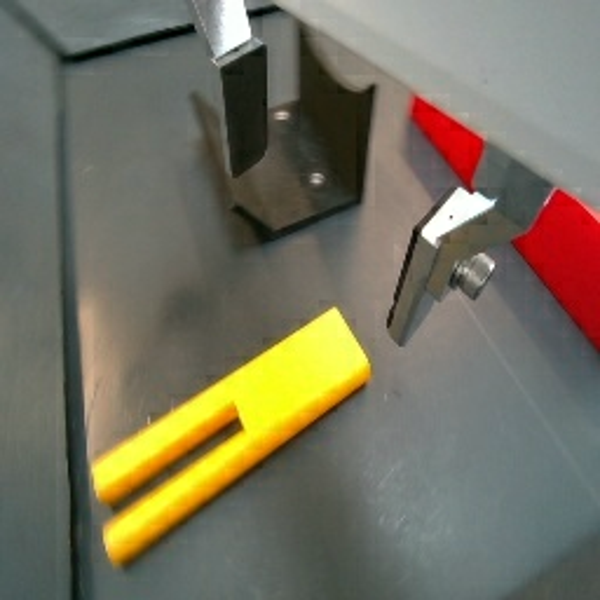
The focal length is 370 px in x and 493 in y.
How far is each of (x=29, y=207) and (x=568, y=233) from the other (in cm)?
36.7

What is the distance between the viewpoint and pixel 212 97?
0.374 metres

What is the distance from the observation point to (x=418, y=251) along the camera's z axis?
0.102 meters

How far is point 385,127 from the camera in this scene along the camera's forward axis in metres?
0.342

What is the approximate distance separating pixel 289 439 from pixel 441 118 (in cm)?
24.1

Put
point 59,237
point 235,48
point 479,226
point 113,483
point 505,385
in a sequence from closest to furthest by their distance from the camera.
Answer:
1. point 479,226
2. point 235,48
3. point 113,483
4. point 505,385
5. point 59,237

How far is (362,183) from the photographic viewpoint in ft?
0.931

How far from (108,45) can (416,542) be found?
479 mm

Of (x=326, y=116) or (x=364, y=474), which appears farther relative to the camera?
(x=326, y=116)

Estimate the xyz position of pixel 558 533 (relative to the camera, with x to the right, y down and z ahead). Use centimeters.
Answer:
(13.2, 8.6, 18.0)

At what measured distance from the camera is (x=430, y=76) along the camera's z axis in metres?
0.062

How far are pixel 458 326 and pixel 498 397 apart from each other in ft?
0.132

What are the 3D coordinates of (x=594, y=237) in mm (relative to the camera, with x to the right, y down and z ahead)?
(177, -28, 214)

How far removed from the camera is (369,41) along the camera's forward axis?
0.068 m

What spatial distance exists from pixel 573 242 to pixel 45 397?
0.319 metres

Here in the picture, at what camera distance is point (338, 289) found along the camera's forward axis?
254mm

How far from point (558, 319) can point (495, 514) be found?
0.377 feet

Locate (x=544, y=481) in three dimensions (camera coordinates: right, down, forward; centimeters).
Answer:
(13.3, 7.1, 19.1)

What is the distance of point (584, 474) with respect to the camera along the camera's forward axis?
0.193 m

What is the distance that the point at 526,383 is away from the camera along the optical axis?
218mm

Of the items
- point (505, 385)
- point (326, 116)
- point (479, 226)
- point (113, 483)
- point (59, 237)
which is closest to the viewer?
point (479, 226)

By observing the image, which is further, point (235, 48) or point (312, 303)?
point (312, 303)
